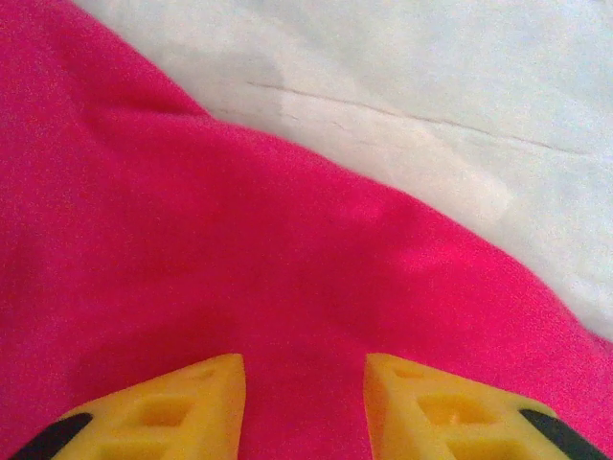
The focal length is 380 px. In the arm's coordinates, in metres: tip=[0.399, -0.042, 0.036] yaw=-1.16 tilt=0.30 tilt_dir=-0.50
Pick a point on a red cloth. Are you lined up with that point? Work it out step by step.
Red cloth: pixel (173, 237)
Where the gripper would land: (294, 349)
Gap right in the picture ≈ -0.028 m
Gap up in the picture ≈ 0.034 m
Picture right, in the arm's axes = (cos(yaw), sin(yaw)) = (cos(-1.16), sin(-1.16)) = (0.399, -0.917)
Picture up, in the arm's axes = (-sin(yaw), cos(yaw)) = (0.917, 0.399)
Move = gap right × picture right + gap up × picture up = -0.028 × (0.399, -0.917) + 0.034 × (0.917, 0.399) = (0.020, 0.039) m
Target = tip + move = (0.399, -0.042) + (0.020, 0.039) = (0.419, -0.003) m
Length of the move = √(0.020² + 0.039²) = 0.044 m
Lined up (within 0.02 m)? 0.044 ≥ 0.02, so no
